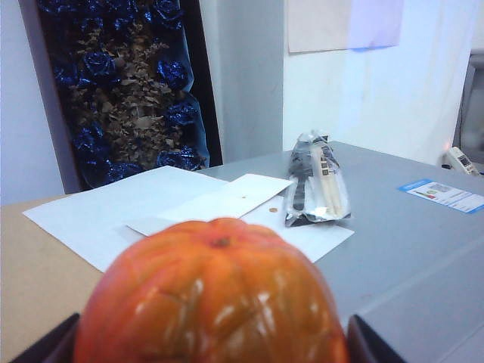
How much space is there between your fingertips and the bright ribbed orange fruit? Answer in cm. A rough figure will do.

around 3 centimeters

